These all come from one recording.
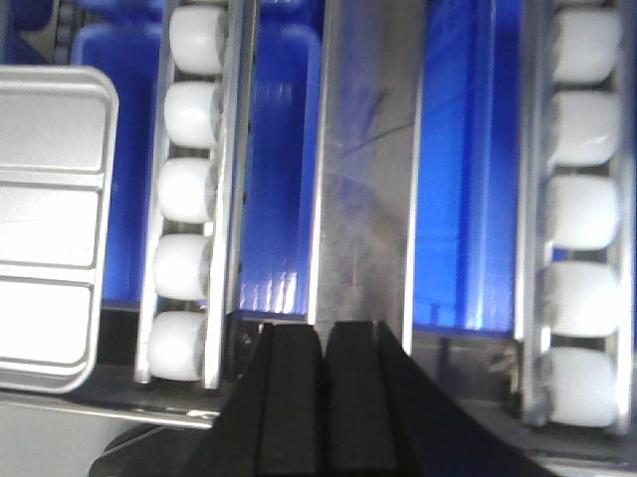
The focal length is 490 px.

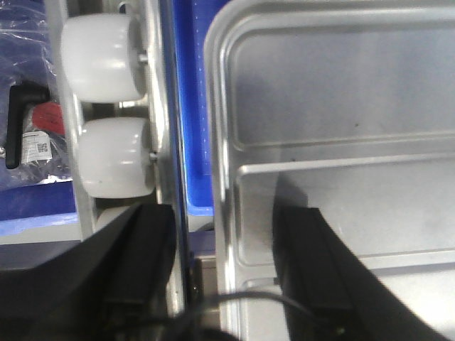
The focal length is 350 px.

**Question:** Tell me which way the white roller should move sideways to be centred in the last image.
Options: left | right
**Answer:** right

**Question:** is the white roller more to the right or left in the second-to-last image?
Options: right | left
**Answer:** left

